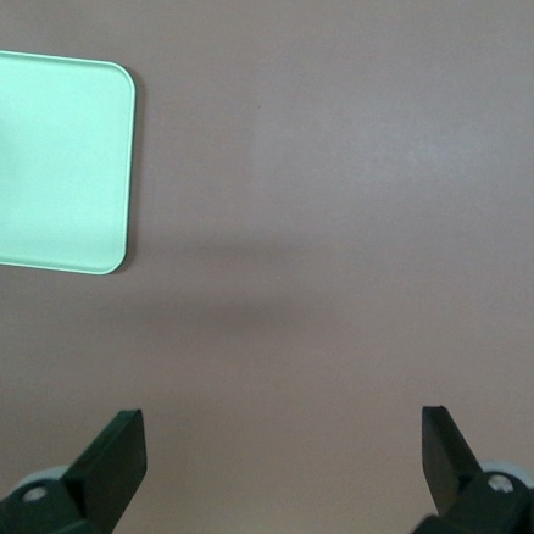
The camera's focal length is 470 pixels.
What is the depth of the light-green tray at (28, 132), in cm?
60.0
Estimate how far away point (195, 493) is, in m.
0.65
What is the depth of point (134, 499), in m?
0.65
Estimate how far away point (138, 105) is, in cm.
58.8
